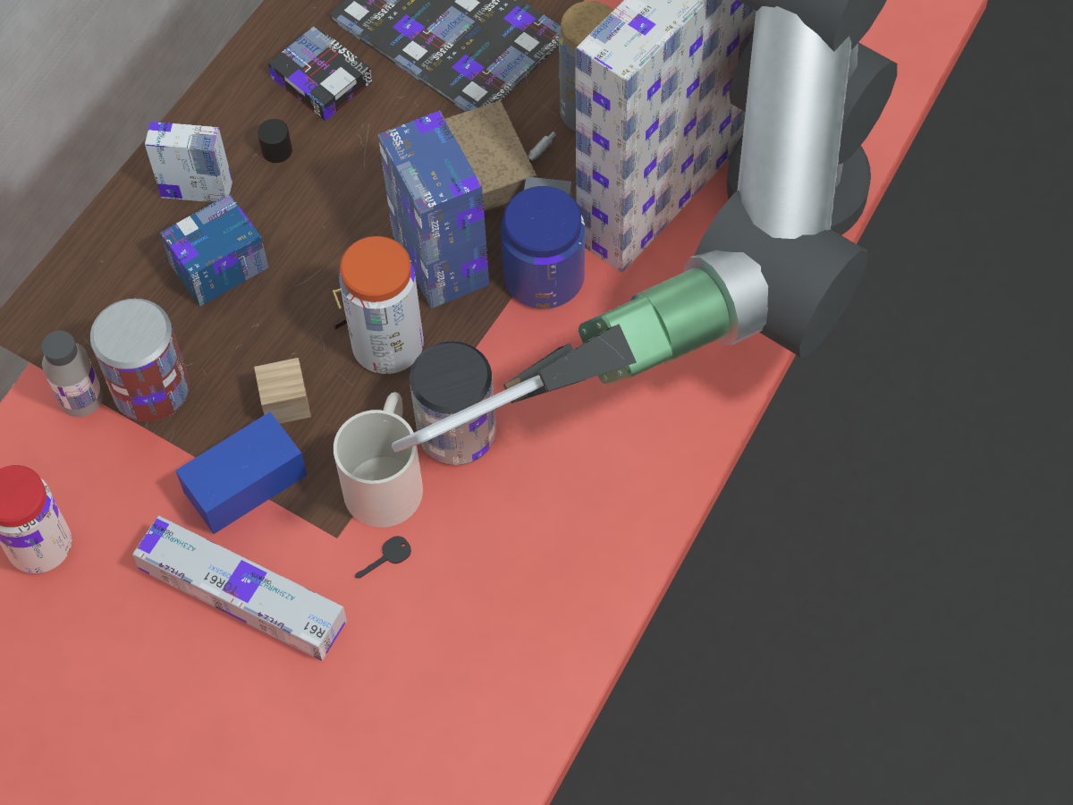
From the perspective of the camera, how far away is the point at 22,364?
2.785m

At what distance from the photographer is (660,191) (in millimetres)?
2031

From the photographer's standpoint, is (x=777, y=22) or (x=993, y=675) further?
(x=993, y=675)

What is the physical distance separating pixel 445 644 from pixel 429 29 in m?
0.683

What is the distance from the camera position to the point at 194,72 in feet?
9.449

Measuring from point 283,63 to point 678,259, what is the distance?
458 millimetres

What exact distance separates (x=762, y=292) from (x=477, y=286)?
0.378 m

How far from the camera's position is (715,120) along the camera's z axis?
2040 millimetres

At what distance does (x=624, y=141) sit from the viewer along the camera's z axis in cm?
188.6

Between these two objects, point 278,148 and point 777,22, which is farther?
point 278,148

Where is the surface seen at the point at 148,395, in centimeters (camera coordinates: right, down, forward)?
(-35.8, -0.6, 196.2)

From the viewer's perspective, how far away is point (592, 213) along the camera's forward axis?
6.652 ft

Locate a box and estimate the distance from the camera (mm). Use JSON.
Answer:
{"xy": [240, 588], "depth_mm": 1888}

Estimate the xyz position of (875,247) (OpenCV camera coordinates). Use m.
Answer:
(0.512, -0.234, 3.206)

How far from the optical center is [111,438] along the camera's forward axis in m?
2.001

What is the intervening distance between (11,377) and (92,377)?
836 millimetres

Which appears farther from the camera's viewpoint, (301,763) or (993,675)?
(993,675)

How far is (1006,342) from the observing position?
10.246 feet

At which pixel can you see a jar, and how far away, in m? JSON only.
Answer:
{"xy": [30, 521], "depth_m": 1.855}
